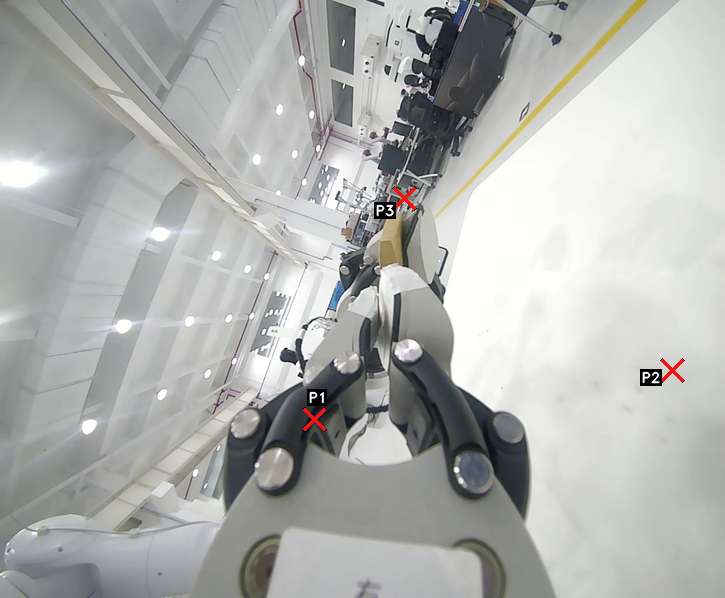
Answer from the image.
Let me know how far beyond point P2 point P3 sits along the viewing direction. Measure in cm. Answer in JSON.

{"result_cm": 612}

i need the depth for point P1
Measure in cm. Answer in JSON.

{"result_cm": 8}

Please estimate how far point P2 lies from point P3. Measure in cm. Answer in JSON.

{"result_cm": 647}

